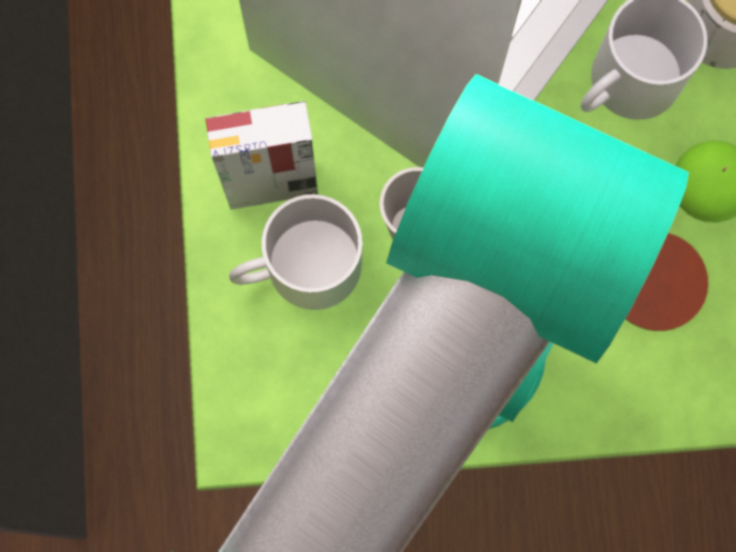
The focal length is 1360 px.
Depth estimate for the mug located at (649, 53), please. Answer in m.
Estimated at 1.36 metres.

How far does the mug located at (649, 53) sit from the box located at (263, 155) in m?
Best guess: 0.43 metres.

What distance separates the spot at pixel (83, 198) from the spot at pixel (697, 467) in m?
Straight line: 0.98 metres.

How far off is the spot at pixel (660, 74) from the spot at pixel (664, 277) in m?
It's about 0.21 metres.

